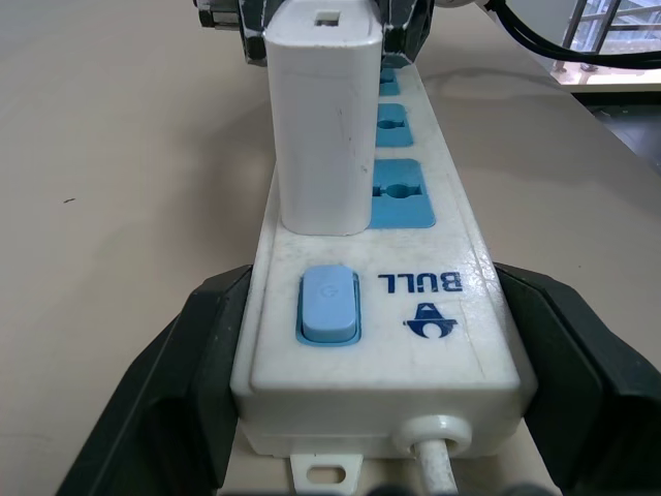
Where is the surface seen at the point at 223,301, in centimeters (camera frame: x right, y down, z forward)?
(-2.1, 1.0, 7.9)

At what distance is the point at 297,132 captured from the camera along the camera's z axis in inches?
3.28

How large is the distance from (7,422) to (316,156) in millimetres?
98

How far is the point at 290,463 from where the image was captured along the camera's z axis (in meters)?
0.09

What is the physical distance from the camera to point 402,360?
0.249 feet

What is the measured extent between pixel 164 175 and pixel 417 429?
14.9cm

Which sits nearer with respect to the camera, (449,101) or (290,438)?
(290,438)

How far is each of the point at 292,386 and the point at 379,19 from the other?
7.5cm

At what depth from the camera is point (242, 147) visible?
19.4 centimetres

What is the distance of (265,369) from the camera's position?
0.07 metres

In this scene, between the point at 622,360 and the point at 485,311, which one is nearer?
the point at 622,360

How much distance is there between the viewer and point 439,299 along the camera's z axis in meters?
0.09

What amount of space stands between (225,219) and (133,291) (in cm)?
4.3

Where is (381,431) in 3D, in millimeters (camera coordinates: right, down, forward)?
(10, 37, 81)

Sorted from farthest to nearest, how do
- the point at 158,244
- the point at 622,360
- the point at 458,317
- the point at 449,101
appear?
1. the point at 449,101
2. the point at 158,244
3. the point at 458,317
4. the point at 622,360

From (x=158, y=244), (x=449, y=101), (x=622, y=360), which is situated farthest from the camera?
(x=449, y=101)

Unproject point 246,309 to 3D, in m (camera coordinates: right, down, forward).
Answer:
(-0.018, 0.013, 0.086)

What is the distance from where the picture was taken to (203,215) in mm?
156

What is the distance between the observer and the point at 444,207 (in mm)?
108

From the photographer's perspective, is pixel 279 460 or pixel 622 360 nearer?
pixel 622 360

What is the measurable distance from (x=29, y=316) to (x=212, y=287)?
76 mm

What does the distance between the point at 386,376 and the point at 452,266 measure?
32 mm

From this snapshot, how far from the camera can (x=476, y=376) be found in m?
0.07
